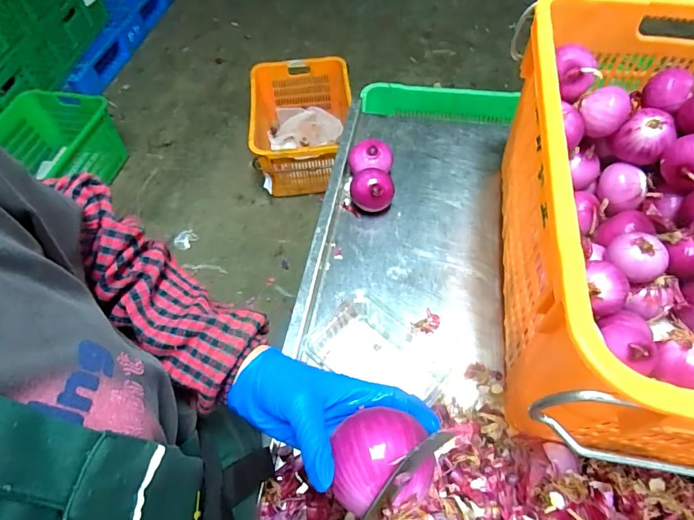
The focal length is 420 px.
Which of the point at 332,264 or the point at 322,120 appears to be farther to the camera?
the point at 322,120

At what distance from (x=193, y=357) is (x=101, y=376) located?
13.0cm

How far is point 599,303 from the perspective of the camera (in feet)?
1.759

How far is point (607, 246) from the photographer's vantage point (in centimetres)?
60.3

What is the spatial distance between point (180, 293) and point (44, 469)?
20.8cm

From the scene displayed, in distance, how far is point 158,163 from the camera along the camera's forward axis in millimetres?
1633

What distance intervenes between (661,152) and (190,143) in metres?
1.622

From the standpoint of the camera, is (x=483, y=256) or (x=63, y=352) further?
(x=483, y=256)

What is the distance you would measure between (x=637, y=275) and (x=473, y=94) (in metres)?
0.766

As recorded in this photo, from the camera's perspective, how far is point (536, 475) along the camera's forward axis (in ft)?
1.531

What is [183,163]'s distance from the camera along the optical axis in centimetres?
161.3

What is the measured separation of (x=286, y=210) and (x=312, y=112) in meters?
0.434

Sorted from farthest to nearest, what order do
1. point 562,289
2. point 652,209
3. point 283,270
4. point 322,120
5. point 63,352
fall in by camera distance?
point 322,120
point 283,270
point 652,209
point 562,289
point 63,352

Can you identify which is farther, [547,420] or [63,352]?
[547,420]

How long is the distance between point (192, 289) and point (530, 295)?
360 millimetres

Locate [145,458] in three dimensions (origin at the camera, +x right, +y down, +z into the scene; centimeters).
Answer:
(-10.7, 10.6, 22.2)

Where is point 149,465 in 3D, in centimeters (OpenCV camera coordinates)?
(-10.7, 11.1, 22.5)

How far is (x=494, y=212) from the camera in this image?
72.8 centimetres

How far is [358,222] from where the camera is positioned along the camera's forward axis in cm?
72.3

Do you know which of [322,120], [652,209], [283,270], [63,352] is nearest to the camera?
[63,352]

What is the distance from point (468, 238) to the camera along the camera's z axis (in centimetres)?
70.4

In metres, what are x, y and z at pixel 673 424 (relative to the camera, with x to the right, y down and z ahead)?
(0.230, 0.116, 0.294)

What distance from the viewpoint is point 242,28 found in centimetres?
174.8
